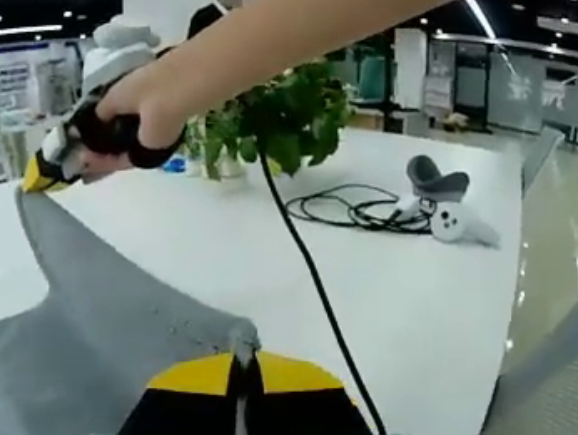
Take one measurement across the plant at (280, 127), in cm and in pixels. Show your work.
True size ~ 35.5 cm
Opposite edges: (206, 165), (346, 95)
Size in pixels = sqrt((346 - 206)**2 + (165 - 95)**2) = 157 px
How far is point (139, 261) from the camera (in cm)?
50.1
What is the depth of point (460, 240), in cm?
57.3
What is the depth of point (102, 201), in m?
0.746
